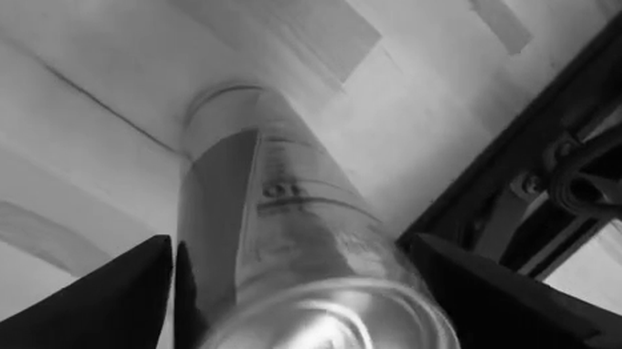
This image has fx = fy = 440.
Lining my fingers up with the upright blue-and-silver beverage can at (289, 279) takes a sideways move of 0.005 m to the left.
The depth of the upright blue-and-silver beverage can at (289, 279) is 0.068 m.
